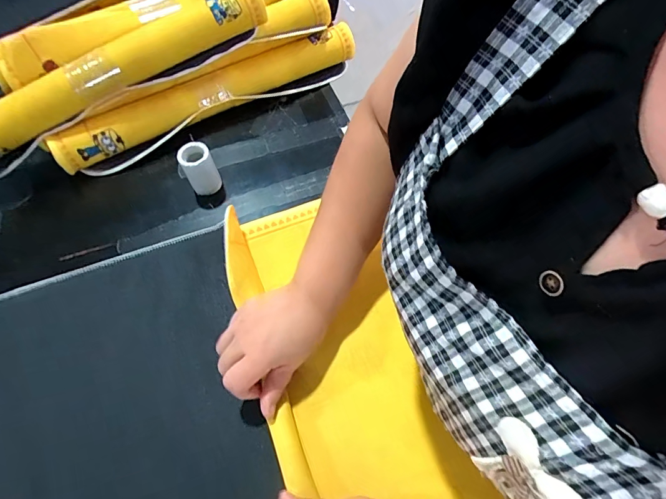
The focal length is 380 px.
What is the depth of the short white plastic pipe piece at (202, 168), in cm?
54.4
